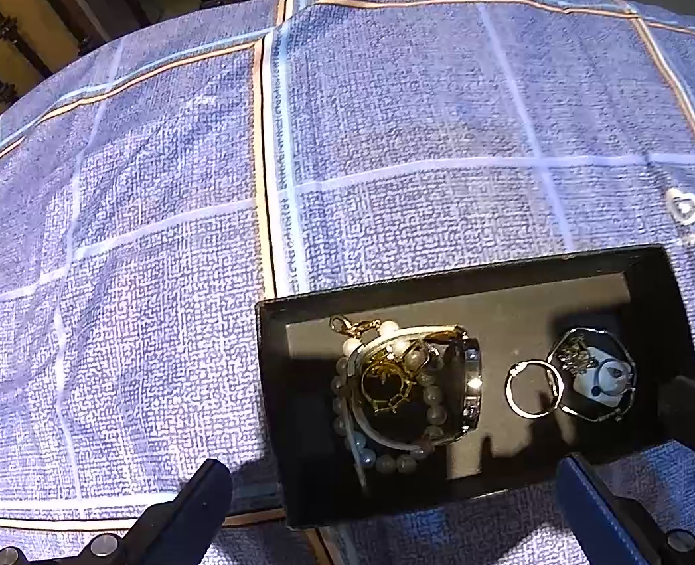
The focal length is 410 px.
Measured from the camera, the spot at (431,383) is 177 mm away.
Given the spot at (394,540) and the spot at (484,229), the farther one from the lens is the spot at (484,229).
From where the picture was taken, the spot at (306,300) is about 173 mm away.
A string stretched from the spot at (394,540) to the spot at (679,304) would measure 185 mm.
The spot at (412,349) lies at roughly 188 mm from the camera.
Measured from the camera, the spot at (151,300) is 216 mm away.
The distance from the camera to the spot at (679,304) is 150 mm.
